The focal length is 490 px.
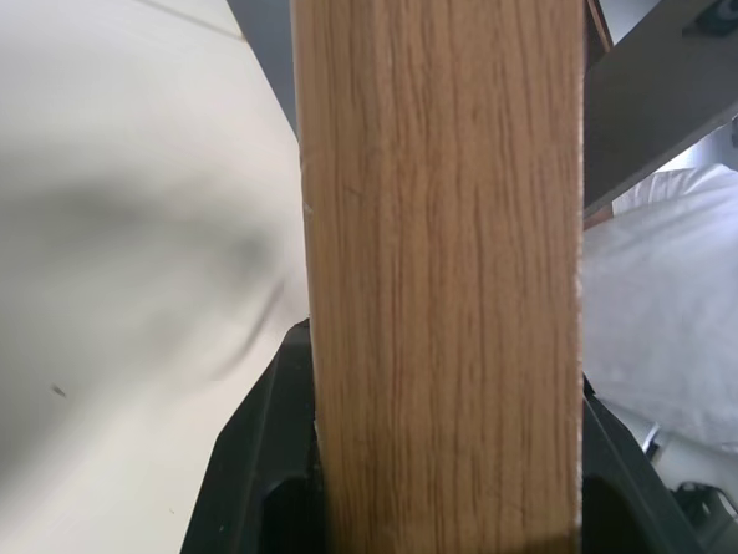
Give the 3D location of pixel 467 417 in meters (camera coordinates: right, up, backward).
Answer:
(0.011, -0.016, -0.057)

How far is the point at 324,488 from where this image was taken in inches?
2.38

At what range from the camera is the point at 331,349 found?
5.8 cm

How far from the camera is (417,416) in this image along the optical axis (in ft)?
0.185

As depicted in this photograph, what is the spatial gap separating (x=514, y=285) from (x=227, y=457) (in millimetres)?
42

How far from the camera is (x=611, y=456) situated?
6.6 cm

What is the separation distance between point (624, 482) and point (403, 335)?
35 mm

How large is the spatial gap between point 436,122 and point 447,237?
13mm

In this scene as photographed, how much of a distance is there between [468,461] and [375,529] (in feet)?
0.045

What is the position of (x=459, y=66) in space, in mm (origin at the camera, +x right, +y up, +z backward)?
(10, 24, -56)

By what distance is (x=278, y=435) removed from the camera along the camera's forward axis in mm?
64

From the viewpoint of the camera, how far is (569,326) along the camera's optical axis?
57 millimetres

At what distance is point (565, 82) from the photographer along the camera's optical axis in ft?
0.186

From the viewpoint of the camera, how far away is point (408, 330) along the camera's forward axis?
56 millimetres

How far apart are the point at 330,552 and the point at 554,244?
4.7 cm

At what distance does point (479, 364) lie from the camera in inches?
2.23

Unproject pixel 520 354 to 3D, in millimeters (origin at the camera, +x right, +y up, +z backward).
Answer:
(18, -9, -57)
